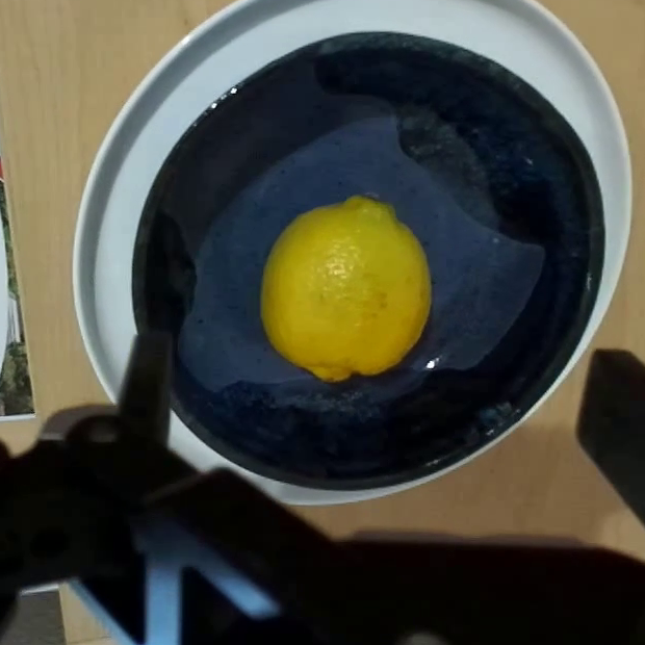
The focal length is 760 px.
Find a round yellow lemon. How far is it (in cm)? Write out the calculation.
Location: (345, 288)
Opposite edges: (329, 206), (359, 374)
Apparent size = sqrt((359 - 329)^2 + (374 - 206)^2) = 171 px
Physical size: about 6.9 cm
Distance from the camera = focal length * physical size / apparent size = 760 * 6.9 / 171 = 30.7 cm
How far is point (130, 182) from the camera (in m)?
0.316
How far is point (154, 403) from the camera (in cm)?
12.7
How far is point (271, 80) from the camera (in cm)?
29.8
